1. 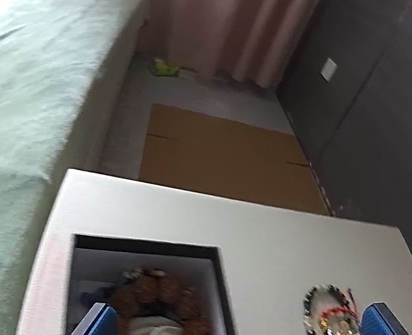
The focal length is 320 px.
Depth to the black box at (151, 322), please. 19.7 cm
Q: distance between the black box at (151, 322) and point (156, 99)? 127.0 cm
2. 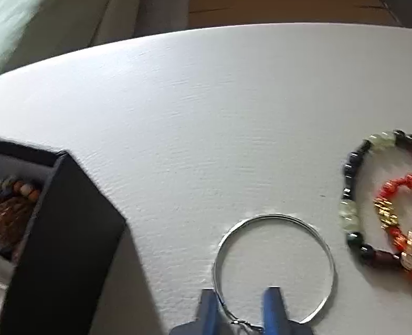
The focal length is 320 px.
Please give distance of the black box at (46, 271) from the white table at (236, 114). 11.6 cm
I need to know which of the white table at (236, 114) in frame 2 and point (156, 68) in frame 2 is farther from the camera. point (156, 68) in frame 2
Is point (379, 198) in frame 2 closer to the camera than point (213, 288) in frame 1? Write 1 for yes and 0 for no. 1
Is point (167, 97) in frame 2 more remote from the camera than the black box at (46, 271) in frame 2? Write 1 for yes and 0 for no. 1
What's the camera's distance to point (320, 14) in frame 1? 141.6 cm
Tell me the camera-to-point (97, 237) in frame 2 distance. 11.9 cm
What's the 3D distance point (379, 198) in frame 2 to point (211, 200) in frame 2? 7.6 cm
